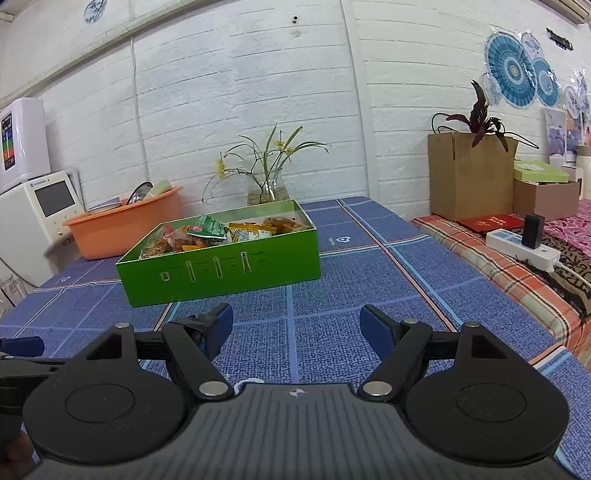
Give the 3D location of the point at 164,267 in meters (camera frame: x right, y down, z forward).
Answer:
(-0.167, 0.035, 0.328)

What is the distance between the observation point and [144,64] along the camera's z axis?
639mm

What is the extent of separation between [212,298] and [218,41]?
28.57 inches

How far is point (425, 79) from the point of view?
0.70 meters

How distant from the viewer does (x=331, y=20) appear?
0.63m

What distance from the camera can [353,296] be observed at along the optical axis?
310 mm

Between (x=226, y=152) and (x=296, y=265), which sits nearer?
(x=296, y=265)

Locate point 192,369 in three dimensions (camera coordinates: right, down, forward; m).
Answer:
(-0.026, 0.033, 0.062)

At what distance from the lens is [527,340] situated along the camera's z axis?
6.95 inches

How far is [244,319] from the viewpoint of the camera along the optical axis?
296 mm

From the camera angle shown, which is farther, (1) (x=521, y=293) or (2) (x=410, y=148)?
(2) (x=410, y=148)

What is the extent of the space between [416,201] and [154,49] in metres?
0.96

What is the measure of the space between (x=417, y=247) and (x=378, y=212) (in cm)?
22.4

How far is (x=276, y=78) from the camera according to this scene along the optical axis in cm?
69.2

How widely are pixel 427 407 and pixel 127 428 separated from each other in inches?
2.41

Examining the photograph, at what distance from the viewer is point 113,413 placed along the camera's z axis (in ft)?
0.13

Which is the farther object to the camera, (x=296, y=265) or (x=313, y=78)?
(x=313, y=78)

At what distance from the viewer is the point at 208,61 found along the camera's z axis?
0.66 metres

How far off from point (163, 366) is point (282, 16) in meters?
0.88

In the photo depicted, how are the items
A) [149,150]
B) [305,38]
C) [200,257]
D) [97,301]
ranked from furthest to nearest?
1. [149,150]
2. [305,38]
3. [97,301]
4. [200,257]

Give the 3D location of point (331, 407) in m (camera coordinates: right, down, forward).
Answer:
(0.007, 0.034, 0.049)

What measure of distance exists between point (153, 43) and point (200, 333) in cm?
92.2

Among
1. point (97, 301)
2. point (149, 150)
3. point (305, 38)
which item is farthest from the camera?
point (149, 150)
